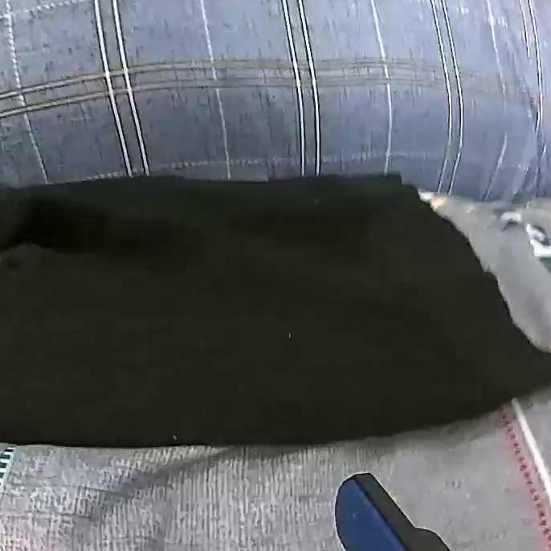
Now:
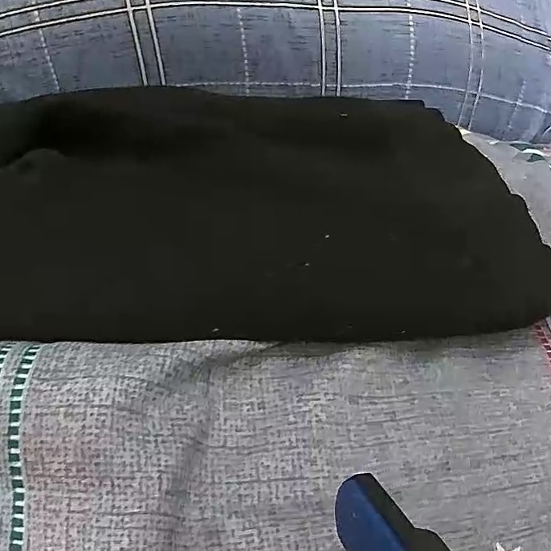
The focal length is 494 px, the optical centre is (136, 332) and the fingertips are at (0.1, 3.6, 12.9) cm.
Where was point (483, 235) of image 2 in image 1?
[451, 318]
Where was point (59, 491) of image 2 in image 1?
out of view
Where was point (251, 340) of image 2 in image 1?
[208, 445]
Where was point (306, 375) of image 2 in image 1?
[259, 476]
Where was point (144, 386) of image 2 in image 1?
[103, 496]
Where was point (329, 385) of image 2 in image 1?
[280, 487]
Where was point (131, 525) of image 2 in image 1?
out of view
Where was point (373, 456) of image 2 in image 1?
out of view
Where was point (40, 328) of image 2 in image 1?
[20, 429]
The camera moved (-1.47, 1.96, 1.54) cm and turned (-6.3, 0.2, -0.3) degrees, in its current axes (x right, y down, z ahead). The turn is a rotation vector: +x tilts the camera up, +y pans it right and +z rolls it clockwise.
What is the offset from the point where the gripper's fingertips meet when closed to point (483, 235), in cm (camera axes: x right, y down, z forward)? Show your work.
Same point in image 1: (451, 318)
Lens distortion: too large to triangulate
Depth by eye: about 19.9 cm
Right of the camera: about 17.4 cm
Down from the camera: about -4.9 cm
From the fingertips = (right, down, depth) - fingertips = (17.4, -4.9, 19.9) - (0.1, 3.6, 12.9) = (17.3, -8.5, 7.0) cm
Between the fingers? no
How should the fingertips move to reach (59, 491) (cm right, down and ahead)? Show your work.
Same point in image 1: out of view, so can't triangulate
Depth by eye: about 14.4 cm
Right of the camera: about -2.3 cm
Down from the camera: about 4.9 cm
From the fingertips = (right, down, depth) - fingertips = (-2.3, 4.9, 14.4) - (0.1, 3.6, 12.9) = (-2.4, 1.3, 1.5) cm
Between the fingers? maybe
